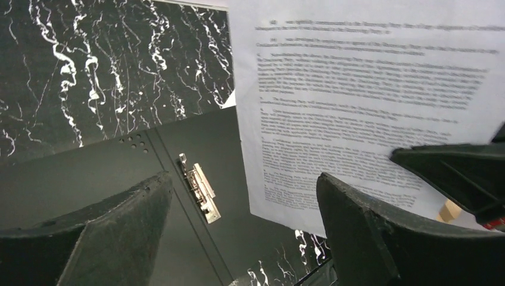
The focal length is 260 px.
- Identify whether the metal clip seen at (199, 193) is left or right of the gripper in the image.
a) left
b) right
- a) left
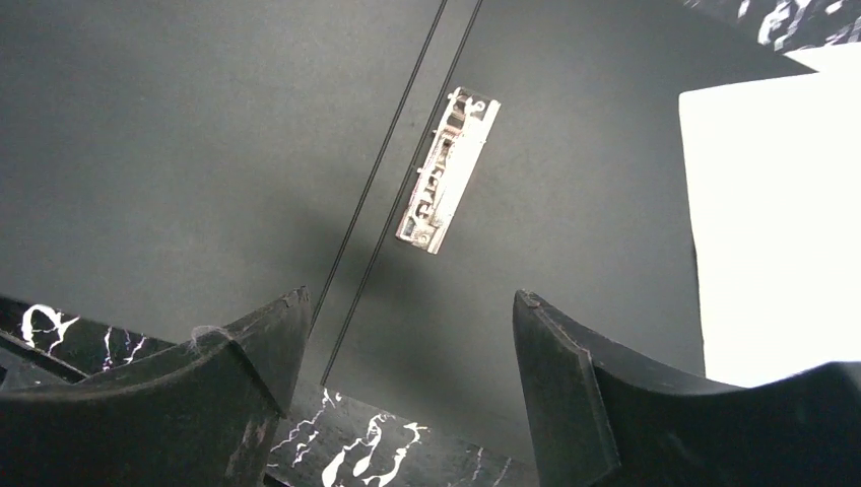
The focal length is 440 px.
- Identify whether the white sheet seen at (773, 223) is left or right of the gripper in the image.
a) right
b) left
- a) right
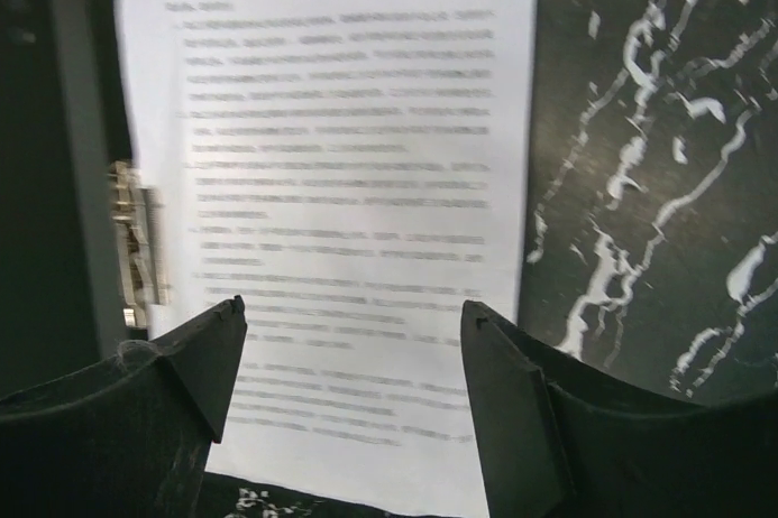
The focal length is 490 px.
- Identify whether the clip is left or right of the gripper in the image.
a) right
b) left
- b) left
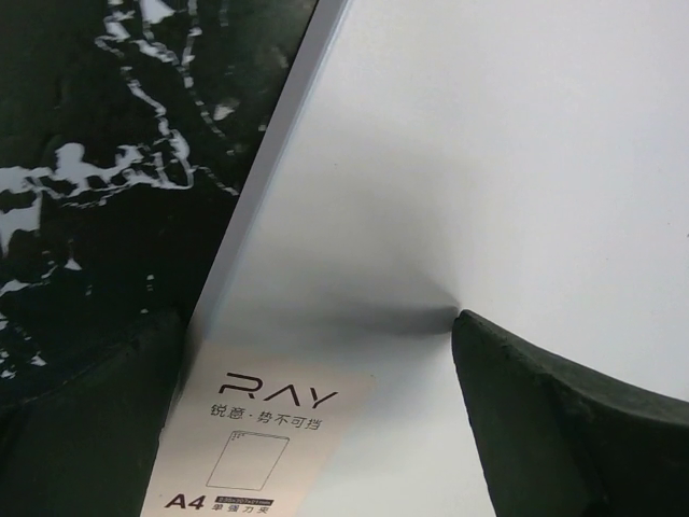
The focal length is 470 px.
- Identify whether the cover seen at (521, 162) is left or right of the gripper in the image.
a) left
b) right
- b) right
